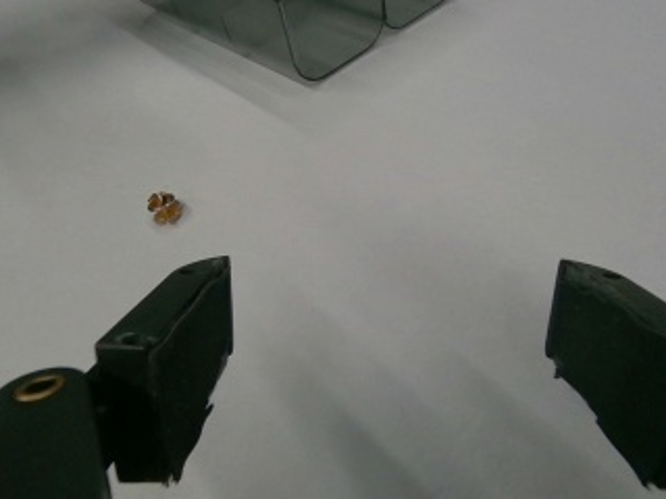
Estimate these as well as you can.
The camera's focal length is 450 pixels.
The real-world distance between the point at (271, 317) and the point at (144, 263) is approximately 6.0 centimeters.
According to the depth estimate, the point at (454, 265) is 14.7 centimeters from the camera.
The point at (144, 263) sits 17.3 centimeters from the camera.
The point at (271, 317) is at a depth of 14.8 centimeters.
